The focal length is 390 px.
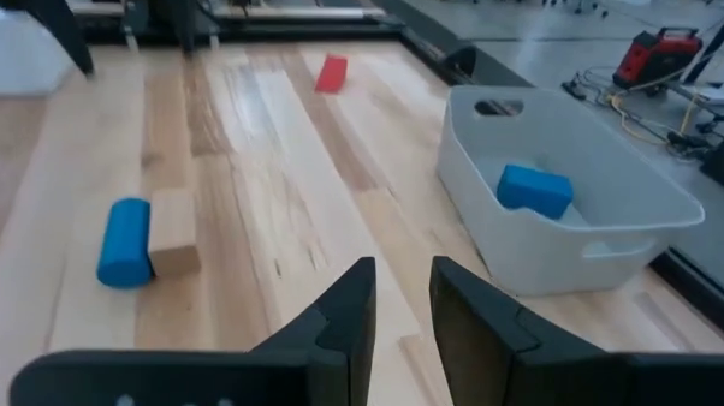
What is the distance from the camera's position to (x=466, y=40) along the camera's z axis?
3414 millimetres

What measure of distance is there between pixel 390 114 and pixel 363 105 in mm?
38

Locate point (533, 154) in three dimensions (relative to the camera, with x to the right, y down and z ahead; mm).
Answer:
(189, -54, 428)

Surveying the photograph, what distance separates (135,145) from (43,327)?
7.75 inches

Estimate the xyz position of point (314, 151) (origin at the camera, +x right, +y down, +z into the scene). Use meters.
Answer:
(-0.049, -0.053, 0.407)

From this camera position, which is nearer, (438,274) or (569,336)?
(569,336)

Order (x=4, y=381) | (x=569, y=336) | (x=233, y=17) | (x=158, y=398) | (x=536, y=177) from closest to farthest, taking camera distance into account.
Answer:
(x=158, y=398)
(x=569, y=336)
(x=4, y=381)
(x=536, y=177)
(x=233, y=17)

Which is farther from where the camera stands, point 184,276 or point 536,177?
point 536,177

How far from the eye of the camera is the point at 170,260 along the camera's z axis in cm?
26.1

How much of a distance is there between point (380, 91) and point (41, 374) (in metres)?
0.528

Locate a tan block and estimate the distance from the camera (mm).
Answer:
[176, 233], 264 mm

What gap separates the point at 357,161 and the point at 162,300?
8.73 inches

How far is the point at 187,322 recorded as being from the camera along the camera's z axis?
247mm

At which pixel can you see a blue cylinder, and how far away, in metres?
(125,243), 0.254 metres

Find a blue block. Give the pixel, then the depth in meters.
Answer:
[533,189], 0.349 meters

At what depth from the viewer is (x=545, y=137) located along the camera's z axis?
1.353 ft

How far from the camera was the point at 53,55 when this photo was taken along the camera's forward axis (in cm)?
42.8

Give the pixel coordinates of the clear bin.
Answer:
[603, 243]

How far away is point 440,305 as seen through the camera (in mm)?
93

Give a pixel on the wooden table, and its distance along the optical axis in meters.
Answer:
(279, 169), 0.377 meters

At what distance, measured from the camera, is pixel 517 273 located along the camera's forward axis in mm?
280

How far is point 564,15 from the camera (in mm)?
4473
